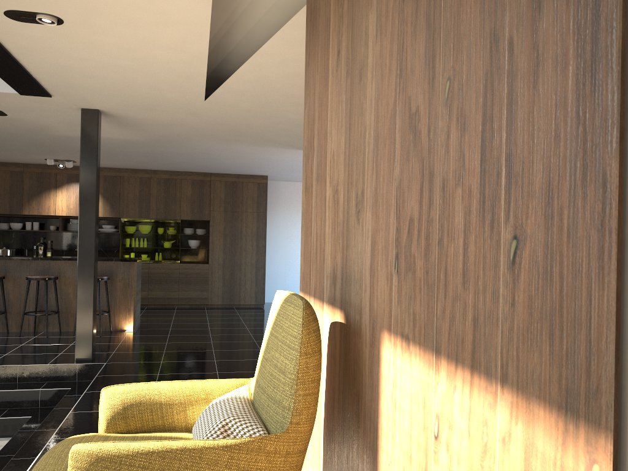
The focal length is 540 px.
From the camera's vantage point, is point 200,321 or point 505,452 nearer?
point 505,452

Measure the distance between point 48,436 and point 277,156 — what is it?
5577 mm

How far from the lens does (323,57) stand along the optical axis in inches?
104

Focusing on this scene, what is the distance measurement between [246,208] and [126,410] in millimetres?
8918

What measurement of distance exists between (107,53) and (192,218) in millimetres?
6854

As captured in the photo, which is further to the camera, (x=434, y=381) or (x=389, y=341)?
(x=389, y=341)

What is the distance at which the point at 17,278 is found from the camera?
7491 mm

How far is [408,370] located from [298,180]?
10.5 meters

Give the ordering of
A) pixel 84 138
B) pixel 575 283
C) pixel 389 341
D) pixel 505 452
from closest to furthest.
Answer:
pixel 575 283 → pixel 505 452 → pixel 389 341 → pixel 84 138

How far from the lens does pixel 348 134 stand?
2.18 meters

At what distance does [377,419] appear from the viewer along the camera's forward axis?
176cm

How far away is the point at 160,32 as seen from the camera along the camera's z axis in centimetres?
365

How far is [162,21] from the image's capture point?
3.46m

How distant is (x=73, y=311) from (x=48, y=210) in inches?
135

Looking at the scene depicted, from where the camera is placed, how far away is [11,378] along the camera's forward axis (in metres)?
5.51

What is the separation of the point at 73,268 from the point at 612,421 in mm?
7847

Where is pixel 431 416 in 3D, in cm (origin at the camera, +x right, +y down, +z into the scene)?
(30, 44, 137)

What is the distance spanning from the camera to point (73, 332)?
727 centimetres

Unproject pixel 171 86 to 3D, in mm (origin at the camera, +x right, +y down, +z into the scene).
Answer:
(-1290, -1412, 4918)

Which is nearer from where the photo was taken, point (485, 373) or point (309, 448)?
point (485, 373)

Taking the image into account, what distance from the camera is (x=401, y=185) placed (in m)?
1.61

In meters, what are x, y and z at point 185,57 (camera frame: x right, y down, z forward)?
(-0.98, -1.41, 4.14)

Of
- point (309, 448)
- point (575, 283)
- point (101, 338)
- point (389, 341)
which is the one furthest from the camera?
point (101, 338)
